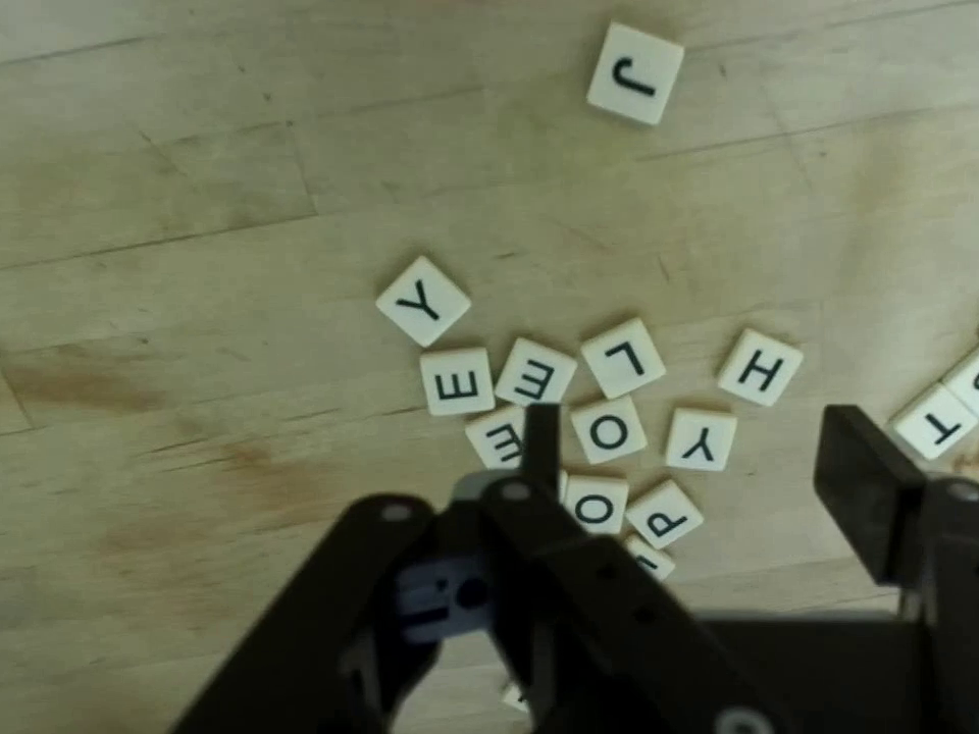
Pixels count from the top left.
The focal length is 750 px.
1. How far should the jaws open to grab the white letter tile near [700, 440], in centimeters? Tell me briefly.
The white letter tile near [700, 440]: about 1.9 cm.
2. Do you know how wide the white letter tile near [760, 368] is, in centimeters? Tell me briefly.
Roughly 1.9 cm.
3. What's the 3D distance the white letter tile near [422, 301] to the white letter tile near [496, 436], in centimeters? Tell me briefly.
It's about 4.6 cm.
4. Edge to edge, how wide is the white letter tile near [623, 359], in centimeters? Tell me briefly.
Approximately 1.9 cm.
